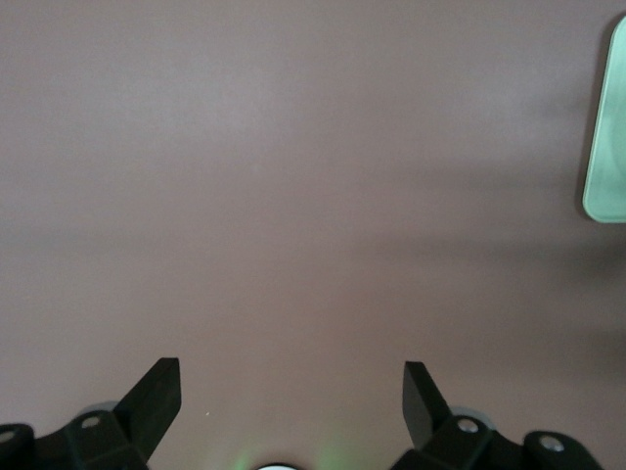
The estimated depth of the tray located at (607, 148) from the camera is 50 centimeters.
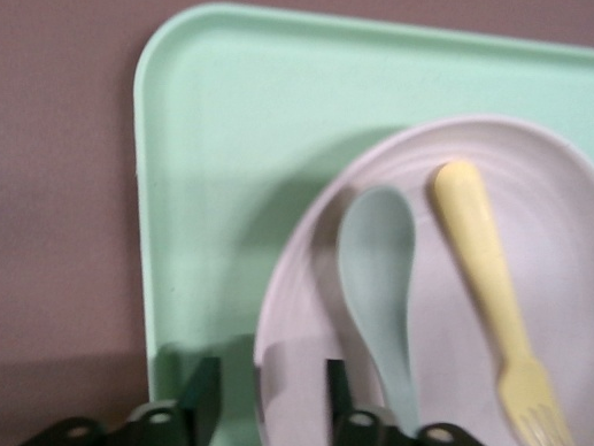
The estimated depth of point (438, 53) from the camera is 21 centimeters.
